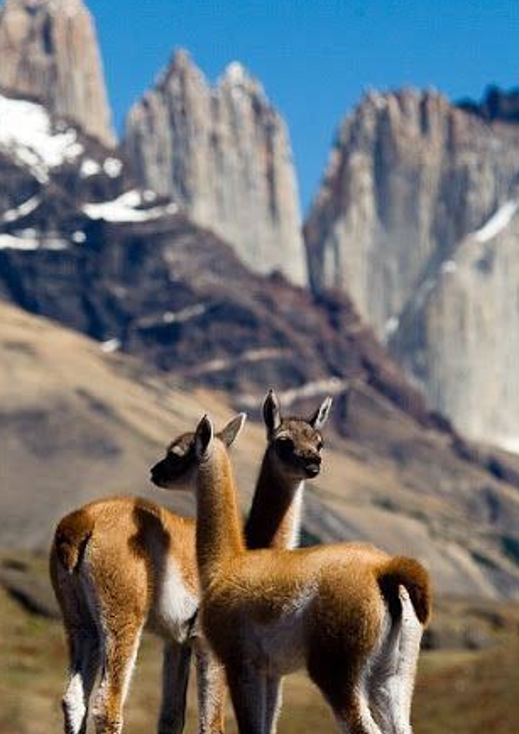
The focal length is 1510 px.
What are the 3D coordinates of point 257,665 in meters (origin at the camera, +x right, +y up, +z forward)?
(-0.02, -3.92, 19.90)

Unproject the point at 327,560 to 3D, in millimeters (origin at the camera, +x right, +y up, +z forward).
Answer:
(888, -2545, 19900)

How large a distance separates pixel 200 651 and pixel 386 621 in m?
3.28

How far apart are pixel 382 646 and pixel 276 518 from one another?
14.2 ft

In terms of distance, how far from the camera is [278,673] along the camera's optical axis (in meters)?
20.1

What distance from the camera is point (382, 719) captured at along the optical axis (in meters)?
19.4

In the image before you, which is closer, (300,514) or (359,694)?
(359,694)

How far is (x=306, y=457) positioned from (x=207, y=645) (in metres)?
3.45

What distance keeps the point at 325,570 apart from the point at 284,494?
3.54m

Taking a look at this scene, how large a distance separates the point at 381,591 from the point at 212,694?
124 inches

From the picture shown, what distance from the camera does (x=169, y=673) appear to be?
72.2 ft

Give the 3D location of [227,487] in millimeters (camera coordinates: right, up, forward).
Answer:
(-467, -1760, 21982)

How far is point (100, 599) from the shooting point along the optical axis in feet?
69.1

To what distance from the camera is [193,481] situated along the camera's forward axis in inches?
886

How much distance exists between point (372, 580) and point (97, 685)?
14.3 feet

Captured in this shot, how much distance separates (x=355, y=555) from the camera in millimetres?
19950

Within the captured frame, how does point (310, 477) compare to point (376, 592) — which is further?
point (310, 477)

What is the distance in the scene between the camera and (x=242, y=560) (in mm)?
20905

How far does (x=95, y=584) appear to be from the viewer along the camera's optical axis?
2115cm

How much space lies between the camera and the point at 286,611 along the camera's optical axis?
19748 mm

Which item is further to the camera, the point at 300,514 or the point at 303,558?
the point at 300,514
